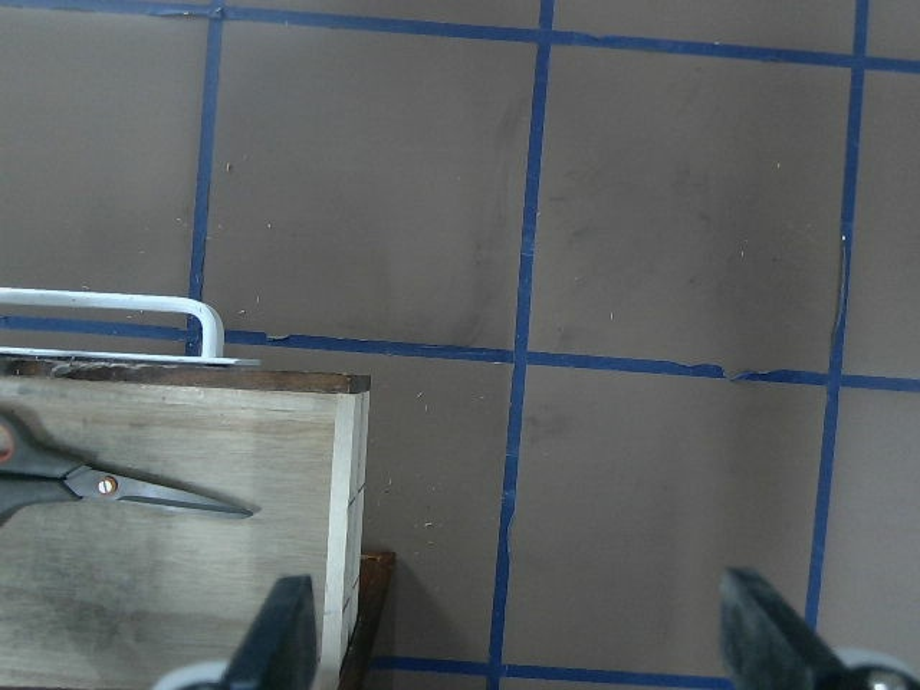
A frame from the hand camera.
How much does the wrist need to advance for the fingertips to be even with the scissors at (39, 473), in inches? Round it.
Approximately 8 inches.

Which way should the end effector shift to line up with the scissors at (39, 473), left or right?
Left.

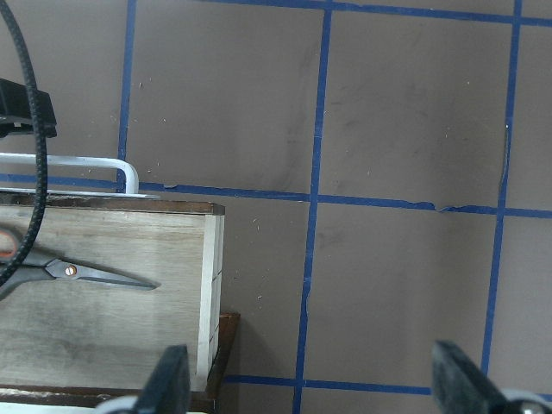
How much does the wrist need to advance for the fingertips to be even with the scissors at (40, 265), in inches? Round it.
Approximately 8 inches.

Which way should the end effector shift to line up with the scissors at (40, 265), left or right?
Left.

